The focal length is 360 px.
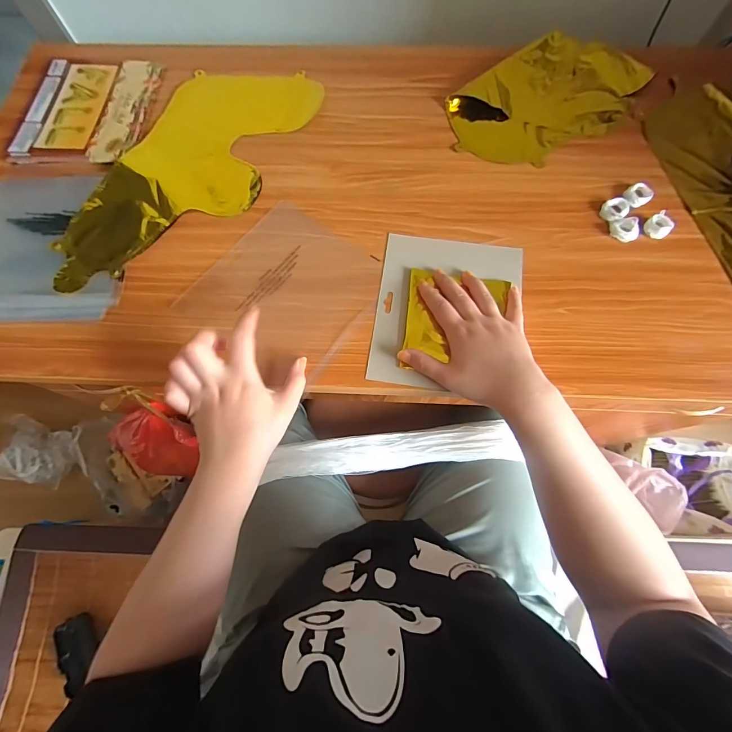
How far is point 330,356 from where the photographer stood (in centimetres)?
40.1

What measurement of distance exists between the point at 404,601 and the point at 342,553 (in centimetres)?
16.8

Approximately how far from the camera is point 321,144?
19.61 inches

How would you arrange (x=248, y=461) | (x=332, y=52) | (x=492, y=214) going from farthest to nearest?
(x=332, y=52)
(x=492, y=214)
(x=248, y=461)

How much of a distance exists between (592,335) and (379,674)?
14.99 inches

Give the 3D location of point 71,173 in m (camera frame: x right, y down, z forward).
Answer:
(-0.383, -0.251, 0.471)

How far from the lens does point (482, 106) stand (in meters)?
0.512

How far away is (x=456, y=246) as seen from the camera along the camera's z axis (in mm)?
442

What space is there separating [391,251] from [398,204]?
7.3cm

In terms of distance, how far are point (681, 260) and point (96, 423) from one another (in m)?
1.321

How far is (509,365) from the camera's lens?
341 millimetres

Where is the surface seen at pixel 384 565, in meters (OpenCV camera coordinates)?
(0.021, 0.227, 0.412)

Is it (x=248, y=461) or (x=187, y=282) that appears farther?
(x=187, y=282)

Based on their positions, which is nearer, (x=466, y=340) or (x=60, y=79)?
(x=466, y=340)

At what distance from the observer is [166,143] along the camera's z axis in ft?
1.607

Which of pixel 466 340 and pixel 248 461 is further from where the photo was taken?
pixel 466 340

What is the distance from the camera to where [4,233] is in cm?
44.7

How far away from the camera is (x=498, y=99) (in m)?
0.507

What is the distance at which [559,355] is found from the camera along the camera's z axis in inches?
15.60

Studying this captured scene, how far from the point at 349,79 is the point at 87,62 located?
1.333 ft

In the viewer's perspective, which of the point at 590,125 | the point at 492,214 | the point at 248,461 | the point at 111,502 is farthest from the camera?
the point at 111,502

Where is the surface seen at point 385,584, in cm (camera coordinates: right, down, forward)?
(2.0, 22.0, 36.4)

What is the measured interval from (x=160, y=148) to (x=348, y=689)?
624 mm
